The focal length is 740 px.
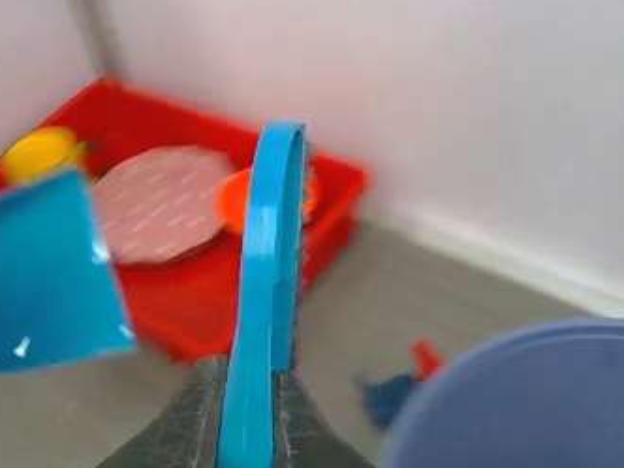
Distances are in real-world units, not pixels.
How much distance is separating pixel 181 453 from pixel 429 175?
29.46 inches

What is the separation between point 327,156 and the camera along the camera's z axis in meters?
0.855

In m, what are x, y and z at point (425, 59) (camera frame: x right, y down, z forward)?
(0.107, -0.166, 0.725)

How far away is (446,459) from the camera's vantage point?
0.420 meters

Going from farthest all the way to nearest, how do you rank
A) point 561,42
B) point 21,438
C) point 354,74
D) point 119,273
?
point 119,273, point 354,74, point 21,438, point 561,42

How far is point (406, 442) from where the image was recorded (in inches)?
15.01

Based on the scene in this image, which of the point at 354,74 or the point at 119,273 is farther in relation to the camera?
the point at 119,273

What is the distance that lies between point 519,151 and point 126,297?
17.50 inches

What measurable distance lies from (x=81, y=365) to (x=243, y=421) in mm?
702

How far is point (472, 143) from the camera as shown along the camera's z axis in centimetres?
75.7

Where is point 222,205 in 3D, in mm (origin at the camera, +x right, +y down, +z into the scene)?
(-101, -31, 829)

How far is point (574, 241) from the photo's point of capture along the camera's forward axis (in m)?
0.760

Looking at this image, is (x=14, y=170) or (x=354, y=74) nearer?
(x=354, y=74)

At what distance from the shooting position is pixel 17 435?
0.710 metres

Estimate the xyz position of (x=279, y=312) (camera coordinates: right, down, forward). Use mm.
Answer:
(-7, 16, 149)

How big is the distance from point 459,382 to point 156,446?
1.093ft

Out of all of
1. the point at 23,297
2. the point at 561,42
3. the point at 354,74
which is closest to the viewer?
the point at 23,297

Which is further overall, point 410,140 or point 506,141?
point 410,140

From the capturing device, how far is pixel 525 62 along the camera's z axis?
26.25 inches

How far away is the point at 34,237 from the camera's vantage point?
49.2cm

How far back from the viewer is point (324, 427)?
0.342ft

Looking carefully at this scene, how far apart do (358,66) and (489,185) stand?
18.3 centimetres

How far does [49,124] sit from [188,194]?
0.213 m
